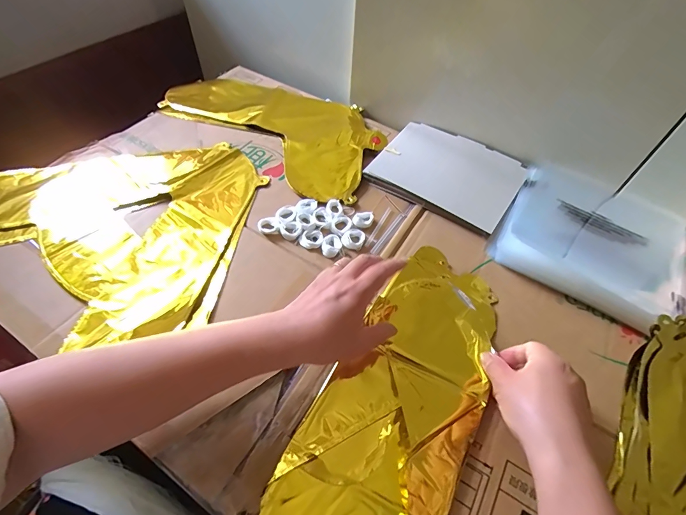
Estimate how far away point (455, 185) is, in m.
0.549
